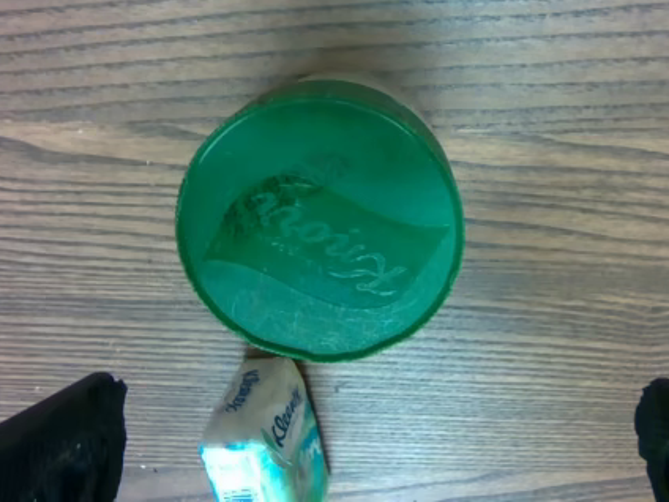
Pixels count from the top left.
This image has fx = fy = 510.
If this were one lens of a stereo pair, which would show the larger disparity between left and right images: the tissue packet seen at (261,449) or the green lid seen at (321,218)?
The green lid.
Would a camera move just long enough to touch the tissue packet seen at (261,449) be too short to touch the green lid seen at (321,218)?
No.
